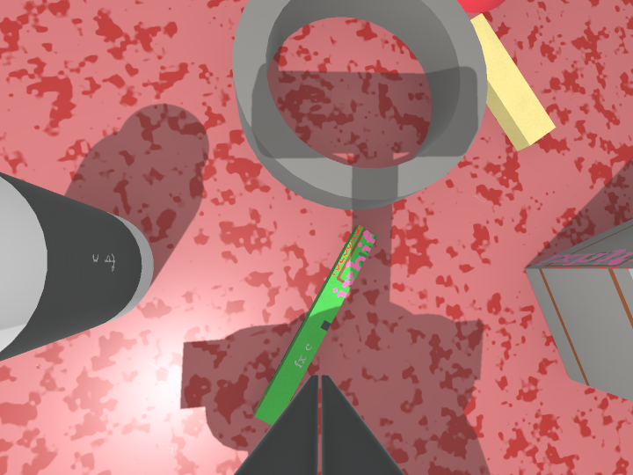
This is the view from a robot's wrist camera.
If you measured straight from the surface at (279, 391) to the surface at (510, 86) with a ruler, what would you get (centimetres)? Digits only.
16
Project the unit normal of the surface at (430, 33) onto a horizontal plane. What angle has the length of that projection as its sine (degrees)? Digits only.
90
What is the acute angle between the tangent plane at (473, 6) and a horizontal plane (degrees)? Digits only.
90
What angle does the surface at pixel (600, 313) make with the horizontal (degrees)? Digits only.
90
